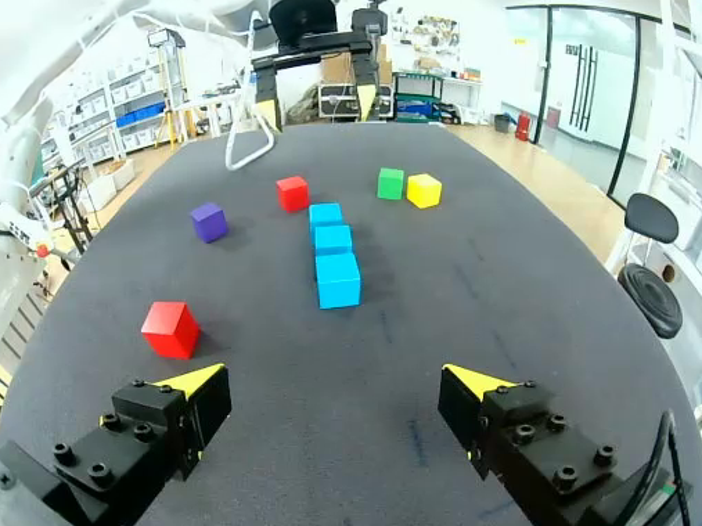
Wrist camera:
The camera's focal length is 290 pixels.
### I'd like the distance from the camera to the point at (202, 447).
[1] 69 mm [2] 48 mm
1

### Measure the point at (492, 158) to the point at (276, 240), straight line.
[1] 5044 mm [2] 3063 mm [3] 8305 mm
2

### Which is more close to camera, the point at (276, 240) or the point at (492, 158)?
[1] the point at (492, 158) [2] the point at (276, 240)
2

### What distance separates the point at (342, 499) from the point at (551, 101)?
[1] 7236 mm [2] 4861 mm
2

